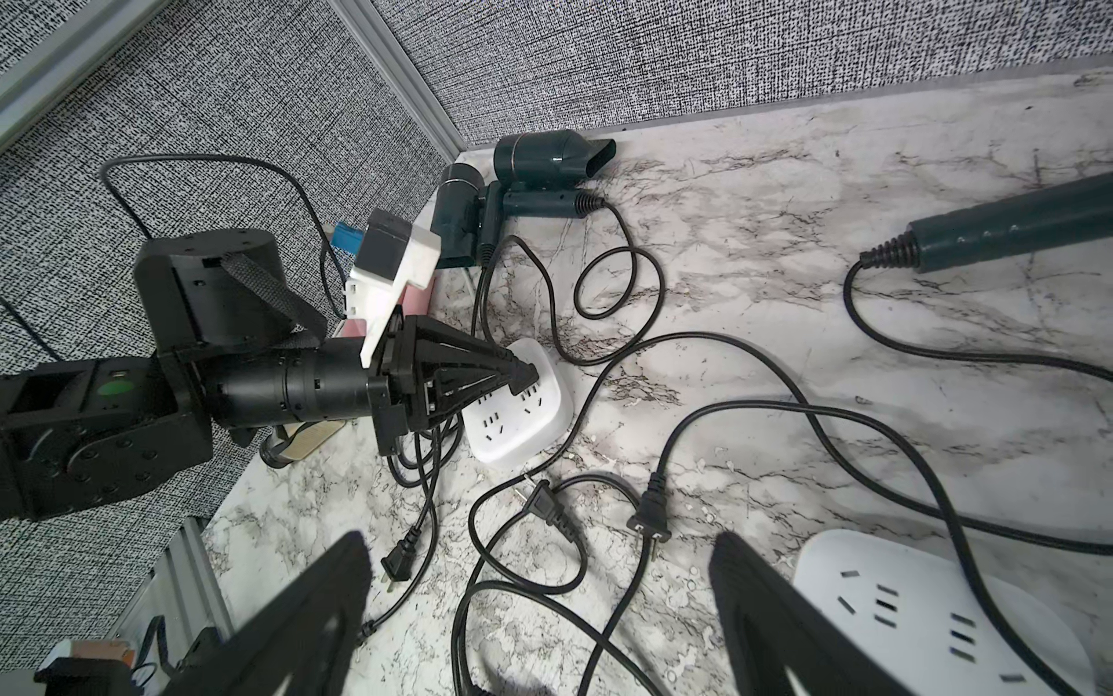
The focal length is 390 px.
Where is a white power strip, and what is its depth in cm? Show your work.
Position in the image: (512, 426)
Opposite edges: (467, 439), (557, 374)
Apparent span = √((557 - 467)² + (439 - 374)²) = 111 px
Real span ≈ 10.2 cm
Depth = focal length · real span / apparent span = 390 · 10.2 / 111 = 35.8 cm
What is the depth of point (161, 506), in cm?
57.0
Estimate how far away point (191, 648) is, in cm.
43.1
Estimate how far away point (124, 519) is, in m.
0.54
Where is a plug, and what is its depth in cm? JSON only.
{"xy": [647, 520], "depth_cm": 26.2}
